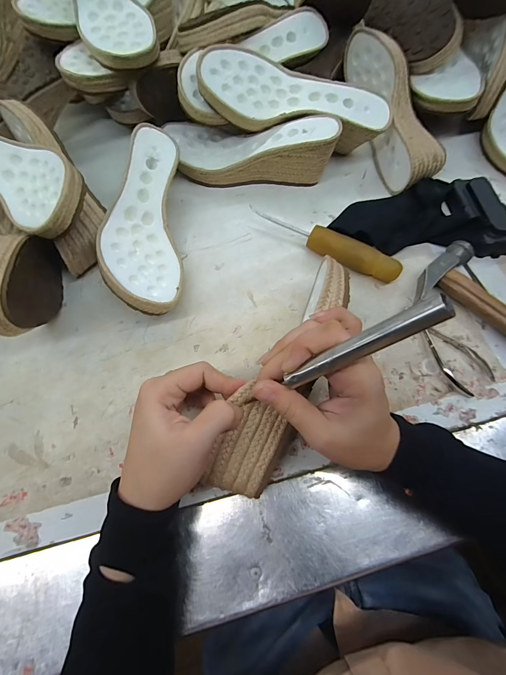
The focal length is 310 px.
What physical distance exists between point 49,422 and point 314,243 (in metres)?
0.32

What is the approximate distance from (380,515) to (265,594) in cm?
11.5

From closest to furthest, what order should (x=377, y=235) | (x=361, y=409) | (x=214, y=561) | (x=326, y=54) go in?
(x=361, y=409) < (x=214, y=561) < (x=377, y=235) < (x=326, y=54)

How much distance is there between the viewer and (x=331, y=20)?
1.343 ft

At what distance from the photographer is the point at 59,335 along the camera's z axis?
13.09 inches

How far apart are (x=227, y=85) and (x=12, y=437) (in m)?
0.43

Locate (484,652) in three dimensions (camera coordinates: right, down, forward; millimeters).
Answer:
(174, 236, 233)

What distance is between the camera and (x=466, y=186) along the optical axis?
37.2 cm

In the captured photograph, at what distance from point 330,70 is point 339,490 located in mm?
531

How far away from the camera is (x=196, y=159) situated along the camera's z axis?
1.298 ft

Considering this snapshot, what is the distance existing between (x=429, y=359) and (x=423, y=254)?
13.0 centimetres

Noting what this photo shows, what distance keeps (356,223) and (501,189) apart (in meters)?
0.22

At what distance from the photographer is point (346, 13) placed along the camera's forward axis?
1.314ft

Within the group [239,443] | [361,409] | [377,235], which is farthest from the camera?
[377,235]

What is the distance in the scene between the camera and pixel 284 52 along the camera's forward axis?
40.1 cm

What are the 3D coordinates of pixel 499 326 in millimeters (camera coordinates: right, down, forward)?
(244, -11, 306)

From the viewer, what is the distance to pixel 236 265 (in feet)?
1.17

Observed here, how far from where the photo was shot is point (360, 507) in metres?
0.27

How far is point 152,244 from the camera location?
1.104ft

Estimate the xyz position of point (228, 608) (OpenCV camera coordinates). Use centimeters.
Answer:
(-1.9, 21.3, 24.3)

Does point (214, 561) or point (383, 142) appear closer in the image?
point (214, 561)

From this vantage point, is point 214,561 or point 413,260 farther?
point 413,260

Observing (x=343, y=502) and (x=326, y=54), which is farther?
(x=326, y=54)
